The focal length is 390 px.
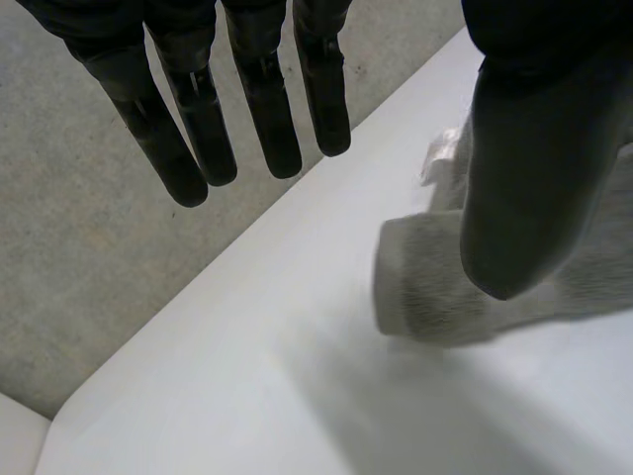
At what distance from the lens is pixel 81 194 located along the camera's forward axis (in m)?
0.565

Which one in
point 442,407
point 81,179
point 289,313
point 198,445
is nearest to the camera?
point 442,407

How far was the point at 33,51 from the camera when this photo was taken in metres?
0.509

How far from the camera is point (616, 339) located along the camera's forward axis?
19.7 cm

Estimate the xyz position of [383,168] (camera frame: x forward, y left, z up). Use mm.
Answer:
(517, -87, 96)

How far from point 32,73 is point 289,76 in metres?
0.366

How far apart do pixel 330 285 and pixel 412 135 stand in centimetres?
27.1

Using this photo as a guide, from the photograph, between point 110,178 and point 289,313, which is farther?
point 110,178

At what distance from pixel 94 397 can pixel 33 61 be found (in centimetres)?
46.5

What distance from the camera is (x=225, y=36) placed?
600 millimetres

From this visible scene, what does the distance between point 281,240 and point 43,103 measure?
0.374 meters

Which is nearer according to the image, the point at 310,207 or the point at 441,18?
the point at 310,207

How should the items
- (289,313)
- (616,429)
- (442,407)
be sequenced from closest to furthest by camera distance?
(616,429), (442,407), (289,313)

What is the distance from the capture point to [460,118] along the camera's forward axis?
1.602 ft

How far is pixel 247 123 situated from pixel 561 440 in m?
0.591

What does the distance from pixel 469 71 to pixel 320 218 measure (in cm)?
32.8

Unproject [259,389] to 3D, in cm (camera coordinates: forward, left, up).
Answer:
(33.6, 5.0, -12.9)

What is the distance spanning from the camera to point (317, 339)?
33.7 cm

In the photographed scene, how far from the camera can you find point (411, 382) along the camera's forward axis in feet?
0.817

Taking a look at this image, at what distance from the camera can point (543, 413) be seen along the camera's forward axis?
0.191 metres

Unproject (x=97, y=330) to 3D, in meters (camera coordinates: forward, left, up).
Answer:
(0.612, 0.349, -0.142)

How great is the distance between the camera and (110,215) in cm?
58.6

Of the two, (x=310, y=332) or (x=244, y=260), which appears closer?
(x=310, y=332)
